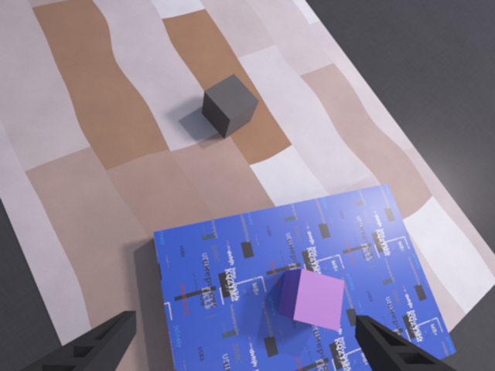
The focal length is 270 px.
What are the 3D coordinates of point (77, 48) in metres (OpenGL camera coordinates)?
(-0.146, 0.118, -0.236)

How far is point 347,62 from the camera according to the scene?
0.991 feet

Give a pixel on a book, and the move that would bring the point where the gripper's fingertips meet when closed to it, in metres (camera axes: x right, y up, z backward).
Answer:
[247,277], offset (0.001, -0.010, -0.082)

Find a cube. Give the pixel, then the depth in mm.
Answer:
(229, 105), 214 mm

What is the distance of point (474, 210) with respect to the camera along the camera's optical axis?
0.276m

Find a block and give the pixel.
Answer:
(311, 298)

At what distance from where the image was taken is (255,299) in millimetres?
182

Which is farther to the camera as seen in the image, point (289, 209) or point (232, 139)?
point (232, 139)

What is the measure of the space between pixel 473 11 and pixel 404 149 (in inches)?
11.36

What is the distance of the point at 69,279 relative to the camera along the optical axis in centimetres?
18.1

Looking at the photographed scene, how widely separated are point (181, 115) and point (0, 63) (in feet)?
0.473

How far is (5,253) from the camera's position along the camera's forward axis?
7.03 inches

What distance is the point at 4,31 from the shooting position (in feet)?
0.743

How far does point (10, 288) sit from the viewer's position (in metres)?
0.173

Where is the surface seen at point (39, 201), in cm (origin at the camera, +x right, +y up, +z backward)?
(-14.5, -1.2, -19.2)

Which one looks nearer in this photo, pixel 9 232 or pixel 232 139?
pixel 9 232

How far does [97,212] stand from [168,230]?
0.058 meters

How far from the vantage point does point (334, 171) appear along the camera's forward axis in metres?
0.253

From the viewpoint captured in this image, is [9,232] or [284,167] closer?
[9,232]
